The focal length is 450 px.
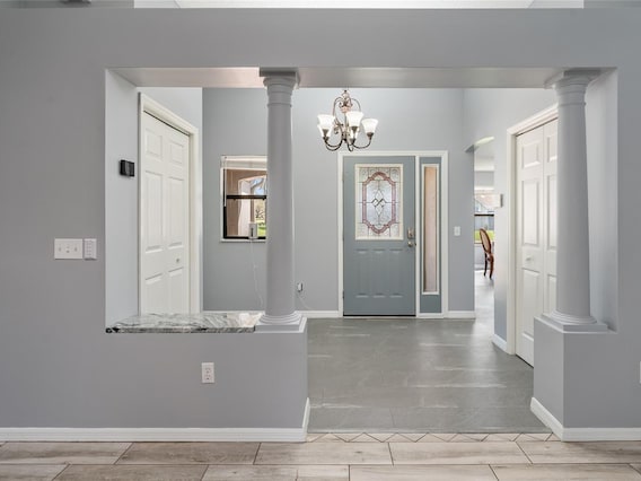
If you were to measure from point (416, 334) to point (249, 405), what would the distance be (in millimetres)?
2693

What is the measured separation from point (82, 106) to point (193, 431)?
1.89m

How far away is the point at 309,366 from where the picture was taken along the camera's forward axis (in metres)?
3.77

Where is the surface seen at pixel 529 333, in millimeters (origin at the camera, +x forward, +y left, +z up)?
(3737, -1765, -785)

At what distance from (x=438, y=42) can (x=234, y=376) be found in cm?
215

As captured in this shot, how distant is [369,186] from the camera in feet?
18.5

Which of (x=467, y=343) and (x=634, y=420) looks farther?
(x=467, y=343)

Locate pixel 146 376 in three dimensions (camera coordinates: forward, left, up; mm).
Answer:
(2506, 956, -747)

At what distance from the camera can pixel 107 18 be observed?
98.3 inches

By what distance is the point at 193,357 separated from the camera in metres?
2.50

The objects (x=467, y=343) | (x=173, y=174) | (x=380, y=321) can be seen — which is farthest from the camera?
(x=380, y=321)

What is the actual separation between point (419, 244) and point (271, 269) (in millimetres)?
3402

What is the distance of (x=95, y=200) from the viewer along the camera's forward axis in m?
2.52

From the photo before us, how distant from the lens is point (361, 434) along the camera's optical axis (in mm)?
2548

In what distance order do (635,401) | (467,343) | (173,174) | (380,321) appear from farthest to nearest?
(380,321)
(467,343)
(173,174)
(635,401)

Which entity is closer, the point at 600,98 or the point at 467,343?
the point at 600,98

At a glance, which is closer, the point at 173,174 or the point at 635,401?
the point at 635,401

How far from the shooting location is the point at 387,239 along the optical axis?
563cm

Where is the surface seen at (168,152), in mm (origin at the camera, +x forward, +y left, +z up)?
(3424, 1139, 657)

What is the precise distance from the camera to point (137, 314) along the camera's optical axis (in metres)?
2.85

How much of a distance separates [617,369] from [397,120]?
3.90 m

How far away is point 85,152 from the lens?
2517mm

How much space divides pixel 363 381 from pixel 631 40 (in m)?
2.74
